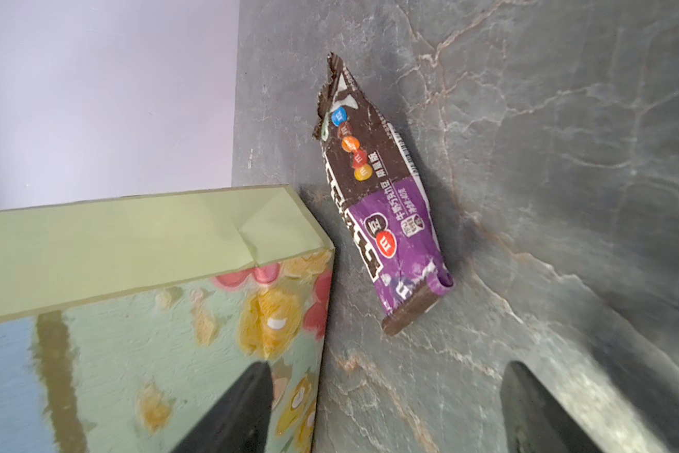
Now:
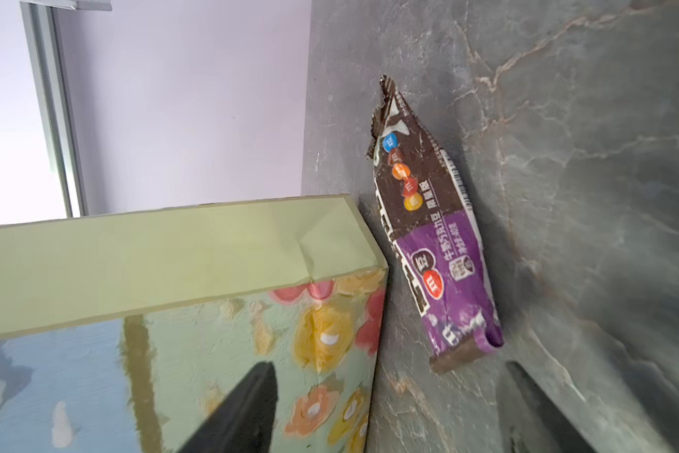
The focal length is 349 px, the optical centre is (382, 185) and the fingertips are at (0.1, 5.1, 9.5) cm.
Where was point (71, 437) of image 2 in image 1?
out of view
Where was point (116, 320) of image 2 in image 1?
[26, 319]
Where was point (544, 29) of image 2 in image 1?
[478, 8]
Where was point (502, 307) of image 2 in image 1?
[448, 259]
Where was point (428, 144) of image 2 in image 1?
[376, 118]
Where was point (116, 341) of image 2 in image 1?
[27, 343]
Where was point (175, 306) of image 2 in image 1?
[102, 299]
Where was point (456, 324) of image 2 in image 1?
[409, 277]
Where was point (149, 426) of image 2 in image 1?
[71, 436]
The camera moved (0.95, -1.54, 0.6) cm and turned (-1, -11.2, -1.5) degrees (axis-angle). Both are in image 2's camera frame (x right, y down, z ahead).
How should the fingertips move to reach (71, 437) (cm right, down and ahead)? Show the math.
Match in image 1: out of view, so can't triangulate
Depth by eye ≈ 17.1 cm
Right of the camera ≈ -15.3 cm
Down from the camera ≈ 11.6 cm
Offset = (right, down, depth) − fingertips = (-15.3, 11.6, 17.1) − (0.1, 5.1, 9.5) = (-15.4, 6.5, 7.6) cm
Between the fingers? no
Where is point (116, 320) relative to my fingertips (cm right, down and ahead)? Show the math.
Match in image 1: (26, 319)
Lens distortion: small
With the camera's turn undone = (26, 319) rotated by (1, 11.2, 1.5) degrees = (142, 285)
Shift in y = 285 − 320 = -35 px
Pixels from centre = 285 − 185 = 100 px
Depth = (focal length × move down − pixels from centre × move ahead) ÷ shift = (349 × (-1.54) − 100 × 0.6) ÷ (-35) = (-537.46 − 60) ÷ (-35) = -597.46 ÷ (-35) = 17.1 cm
Right of the camera ≈ -13.1 cm
Down from the camera ≈ 6.2 cm
Offset = (right, down, depth) − fingertips = (-13.1, 6.2, 17.1) − (0.1, 5.1, 9.5) = (-13.2, 1.1, 7.6) cm
Between the fingers? no
